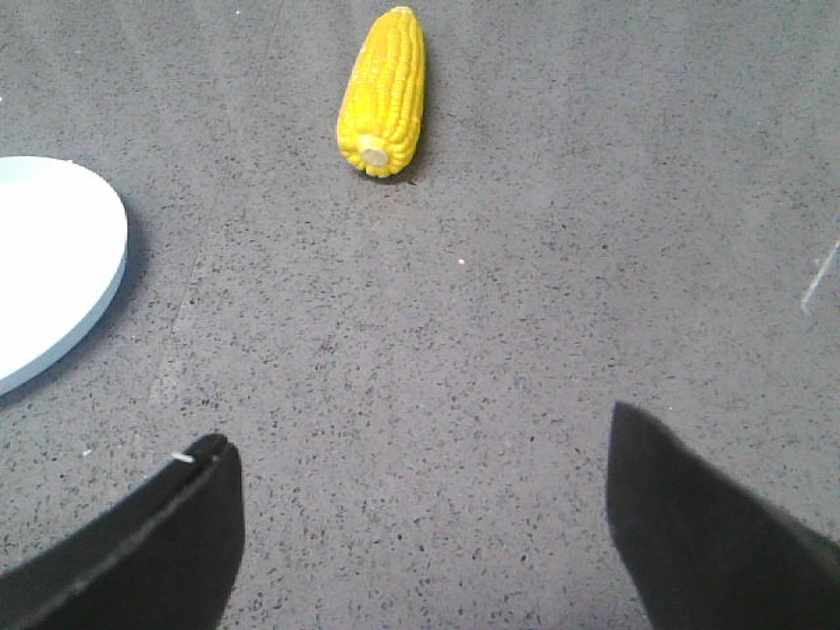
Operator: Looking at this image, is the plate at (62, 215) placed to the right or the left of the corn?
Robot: left
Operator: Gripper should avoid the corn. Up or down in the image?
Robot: down
